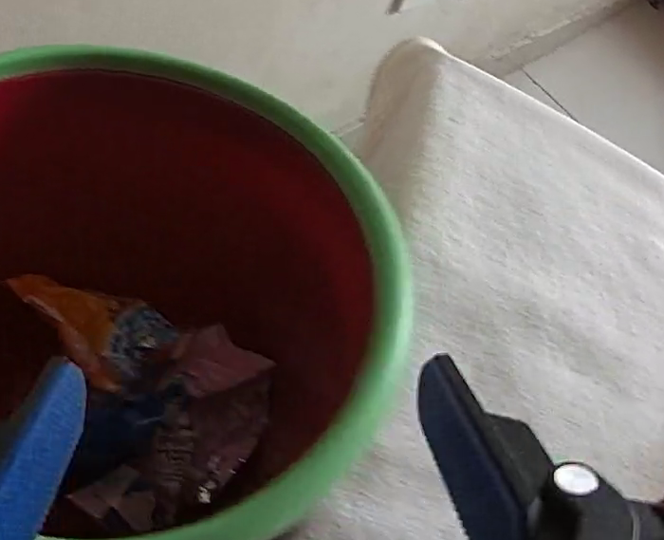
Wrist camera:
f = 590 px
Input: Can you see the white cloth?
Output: yes
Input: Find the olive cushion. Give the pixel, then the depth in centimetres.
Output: not in frame
